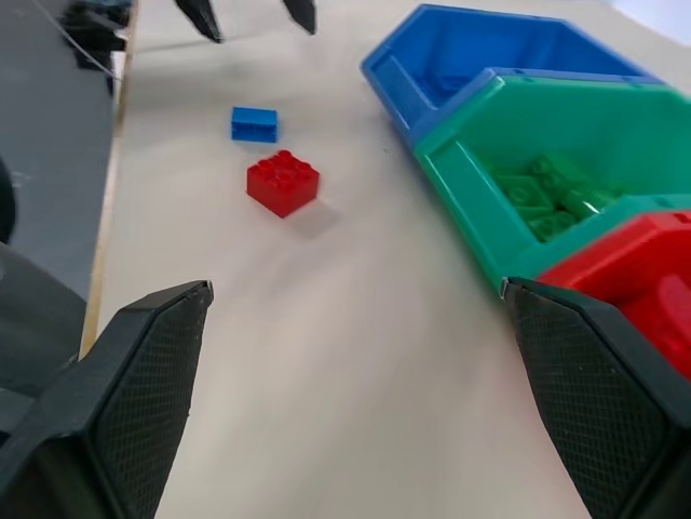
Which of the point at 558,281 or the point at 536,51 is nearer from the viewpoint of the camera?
the point at 558,281

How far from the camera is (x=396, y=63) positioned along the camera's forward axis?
313mm

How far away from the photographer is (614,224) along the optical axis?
17.9cm

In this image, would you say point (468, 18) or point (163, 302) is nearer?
point (163, 302)

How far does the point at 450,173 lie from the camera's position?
0.25 m

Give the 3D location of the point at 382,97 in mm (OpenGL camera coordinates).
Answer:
(32, 120, -319)

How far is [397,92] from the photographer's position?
0.31 meters

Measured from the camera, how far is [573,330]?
0.244ft

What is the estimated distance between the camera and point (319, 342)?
0.20m

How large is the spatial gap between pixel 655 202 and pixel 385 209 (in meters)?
0.14

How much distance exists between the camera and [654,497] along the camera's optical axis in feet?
0.19

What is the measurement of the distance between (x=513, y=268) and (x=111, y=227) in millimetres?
215

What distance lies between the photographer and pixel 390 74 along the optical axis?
31.7cm

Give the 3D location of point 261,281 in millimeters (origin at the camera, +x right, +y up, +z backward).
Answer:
(-42, -12, -228)

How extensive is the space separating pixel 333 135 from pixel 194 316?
269mm

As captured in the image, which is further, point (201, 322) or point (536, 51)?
point (536, 51)

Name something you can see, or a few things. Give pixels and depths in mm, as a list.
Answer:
- red block (283, 182): 249 mm

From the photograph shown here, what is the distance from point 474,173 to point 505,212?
0.03m
